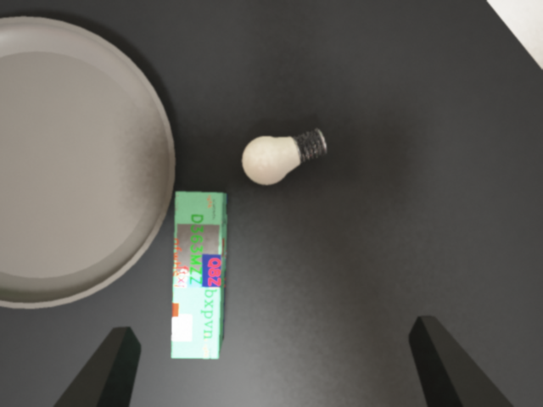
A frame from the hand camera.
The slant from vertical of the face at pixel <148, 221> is 60 deg.
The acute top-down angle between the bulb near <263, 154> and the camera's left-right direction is 19 deg.
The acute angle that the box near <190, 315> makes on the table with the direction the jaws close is 86 deg.
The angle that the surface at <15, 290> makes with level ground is 33 deg.
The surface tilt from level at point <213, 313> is 1 deg.
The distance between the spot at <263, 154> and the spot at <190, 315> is 0.10m.
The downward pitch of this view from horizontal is 88 deg.
